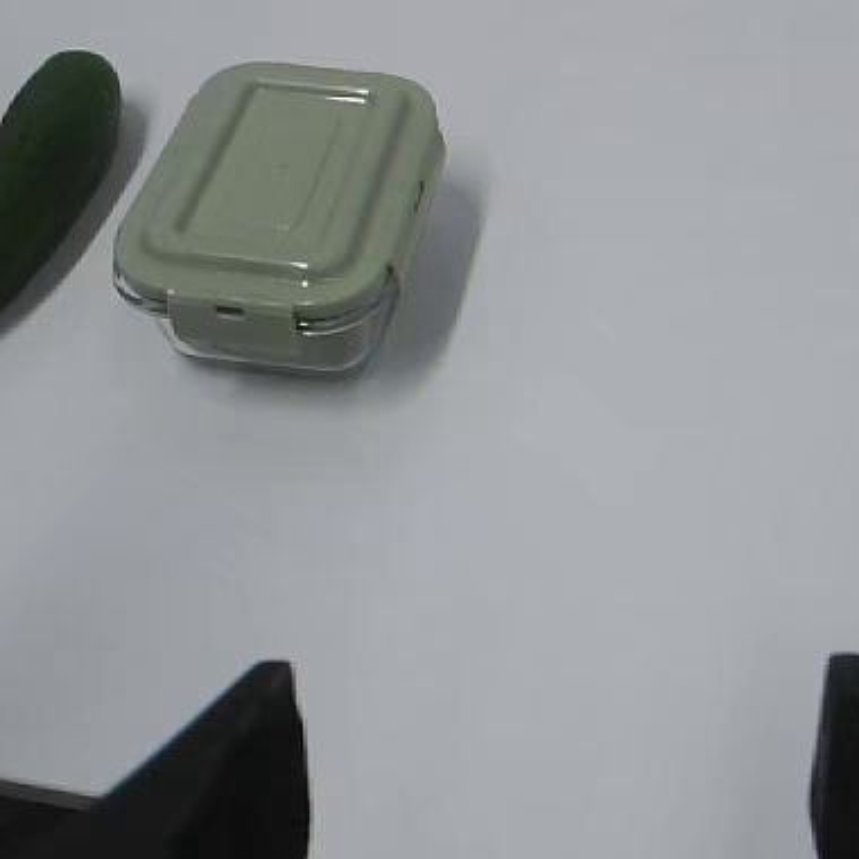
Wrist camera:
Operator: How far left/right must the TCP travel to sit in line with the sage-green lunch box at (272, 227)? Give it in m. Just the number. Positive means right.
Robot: -0.098
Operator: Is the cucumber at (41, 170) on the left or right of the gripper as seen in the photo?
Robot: left
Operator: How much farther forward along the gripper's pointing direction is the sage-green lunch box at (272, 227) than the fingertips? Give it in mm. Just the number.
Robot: 319
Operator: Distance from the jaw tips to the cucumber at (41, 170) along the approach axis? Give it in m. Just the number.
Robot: 0.385
